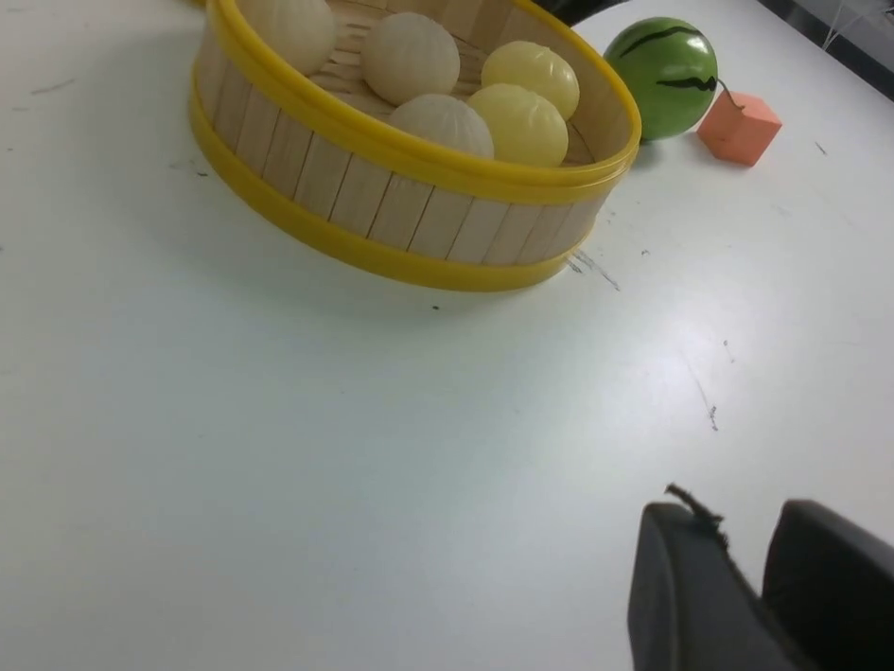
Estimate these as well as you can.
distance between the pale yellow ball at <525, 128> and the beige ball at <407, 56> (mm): 69
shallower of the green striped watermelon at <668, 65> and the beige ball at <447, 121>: beige ball
